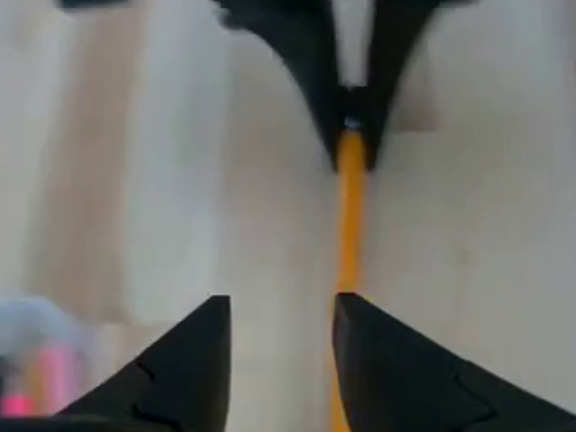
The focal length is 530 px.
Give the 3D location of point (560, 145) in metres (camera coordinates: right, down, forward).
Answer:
(0.102, -0.026, 0.210)

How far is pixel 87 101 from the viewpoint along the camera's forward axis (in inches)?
9.60

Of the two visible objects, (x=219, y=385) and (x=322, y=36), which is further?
(x=322, y=36)

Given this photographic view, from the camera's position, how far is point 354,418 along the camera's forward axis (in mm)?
92

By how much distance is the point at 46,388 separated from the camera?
194 mm

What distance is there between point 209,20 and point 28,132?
0.10 meters

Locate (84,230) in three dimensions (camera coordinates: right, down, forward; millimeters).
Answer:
(-87, 6, 218)

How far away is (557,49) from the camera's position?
226 mm

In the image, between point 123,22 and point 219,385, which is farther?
point 123,22

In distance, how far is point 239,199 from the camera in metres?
0.22

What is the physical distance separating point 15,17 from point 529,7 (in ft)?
0.82

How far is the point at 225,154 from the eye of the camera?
0.22 metres

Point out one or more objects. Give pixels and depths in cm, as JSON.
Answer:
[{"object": "pencil", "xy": [346, 240], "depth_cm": 20.3}]

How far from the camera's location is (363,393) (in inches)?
3.47

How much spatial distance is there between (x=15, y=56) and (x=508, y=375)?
10.40 inches

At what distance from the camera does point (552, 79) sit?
0.725 feet

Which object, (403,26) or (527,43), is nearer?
(403,26)
